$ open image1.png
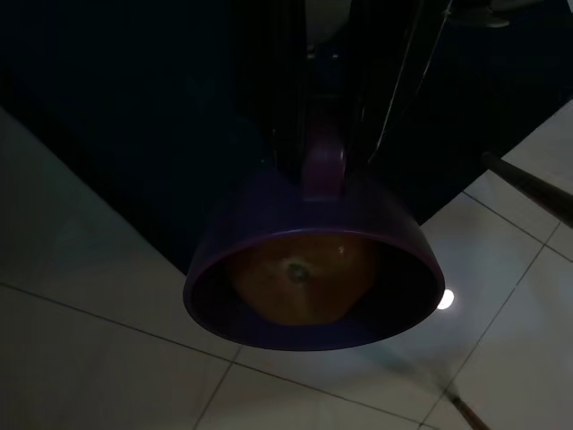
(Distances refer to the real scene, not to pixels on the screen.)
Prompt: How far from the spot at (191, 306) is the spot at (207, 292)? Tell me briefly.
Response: Best guess: 0.4 in.

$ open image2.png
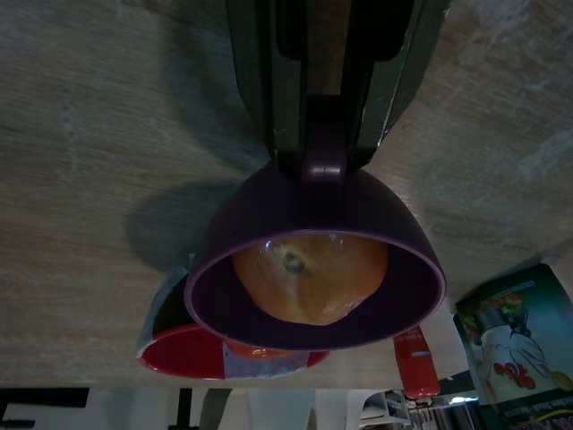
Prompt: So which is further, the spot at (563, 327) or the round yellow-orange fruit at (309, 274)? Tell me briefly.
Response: Probably the spot at (563, 327).

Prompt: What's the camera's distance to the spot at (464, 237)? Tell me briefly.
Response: Approximately 10.6 in.

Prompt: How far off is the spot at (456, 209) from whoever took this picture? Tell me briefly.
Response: Close to 9.4 in.

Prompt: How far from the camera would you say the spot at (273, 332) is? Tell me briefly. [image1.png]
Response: Maybe 5.8 in.

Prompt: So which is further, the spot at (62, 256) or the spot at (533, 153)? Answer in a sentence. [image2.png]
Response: The spot at (62, 256) is further.

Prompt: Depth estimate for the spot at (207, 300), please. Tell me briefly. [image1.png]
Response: Maybe 5.2 in.

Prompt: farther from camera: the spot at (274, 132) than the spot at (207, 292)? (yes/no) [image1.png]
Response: no

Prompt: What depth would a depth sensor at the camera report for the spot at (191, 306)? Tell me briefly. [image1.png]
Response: 4.8 in.

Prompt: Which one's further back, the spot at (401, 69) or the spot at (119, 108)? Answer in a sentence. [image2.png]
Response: That would be the spot at (119, 108).

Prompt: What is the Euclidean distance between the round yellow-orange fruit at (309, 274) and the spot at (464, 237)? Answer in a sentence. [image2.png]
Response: It comes to 7.4 in.

